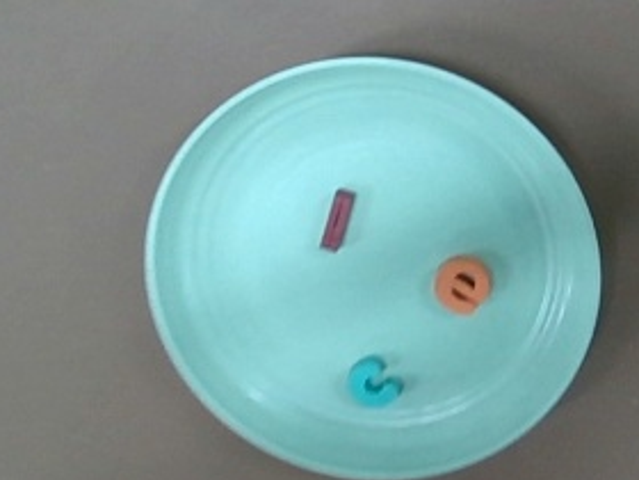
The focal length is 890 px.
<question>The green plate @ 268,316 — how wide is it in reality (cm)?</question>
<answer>The real-world width of the green plate @ 268,316 is close to 19.6cm.</answer>
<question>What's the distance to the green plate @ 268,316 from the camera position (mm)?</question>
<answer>Measured from the camera, the green plate @ 268,316 is 408mm away.</answer>
